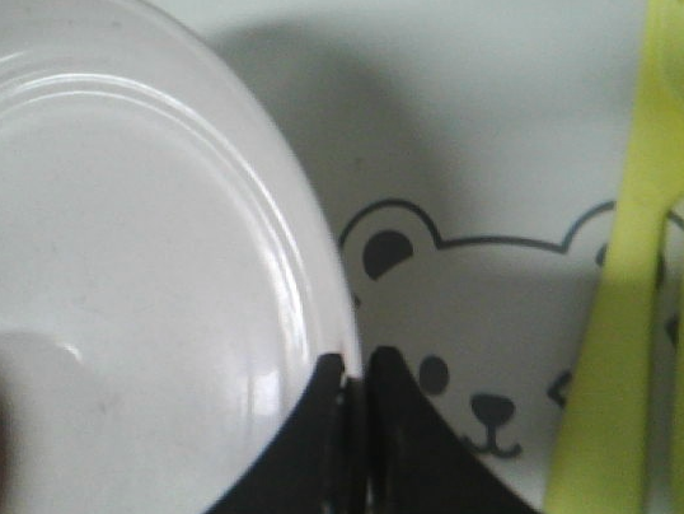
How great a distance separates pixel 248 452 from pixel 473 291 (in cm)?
7.8

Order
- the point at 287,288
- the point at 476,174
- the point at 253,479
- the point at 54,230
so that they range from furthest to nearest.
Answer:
1. the point at 476,174
2. the point at 54,230
3. the point at 287,288
4. the point at 253,479

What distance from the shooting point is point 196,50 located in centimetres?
13.2

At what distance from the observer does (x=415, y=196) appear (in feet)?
0.64

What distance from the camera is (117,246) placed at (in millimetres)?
156

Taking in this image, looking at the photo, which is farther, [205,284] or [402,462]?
[205,284]

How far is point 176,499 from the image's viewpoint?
14.7 cm

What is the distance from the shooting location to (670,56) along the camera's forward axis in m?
0.16

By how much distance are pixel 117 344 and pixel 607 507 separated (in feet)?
0.41

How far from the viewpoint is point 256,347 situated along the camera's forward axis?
0.14 meters

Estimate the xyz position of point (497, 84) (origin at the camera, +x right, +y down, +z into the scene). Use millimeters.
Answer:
(47, -52, 187)

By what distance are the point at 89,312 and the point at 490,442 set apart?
0.361 feet

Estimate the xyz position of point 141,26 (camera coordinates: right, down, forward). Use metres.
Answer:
(-0.043, -0.050, 0.136)

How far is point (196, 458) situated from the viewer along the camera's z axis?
0.15m

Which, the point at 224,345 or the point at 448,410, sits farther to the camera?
the point at 448,410

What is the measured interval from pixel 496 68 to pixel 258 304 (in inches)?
4.15

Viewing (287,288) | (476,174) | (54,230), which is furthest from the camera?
(476,174)

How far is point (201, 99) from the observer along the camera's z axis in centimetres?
14.0

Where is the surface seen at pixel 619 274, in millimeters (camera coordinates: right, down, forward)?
(71, 4, 160)

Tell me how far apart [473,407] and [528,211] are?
57 millimetres

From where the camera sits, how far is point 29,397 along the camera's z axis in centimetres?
16.5

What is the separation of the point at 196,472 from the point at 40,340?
56 millimetres

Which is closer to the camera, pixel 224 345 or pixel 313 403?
pixel 313 403
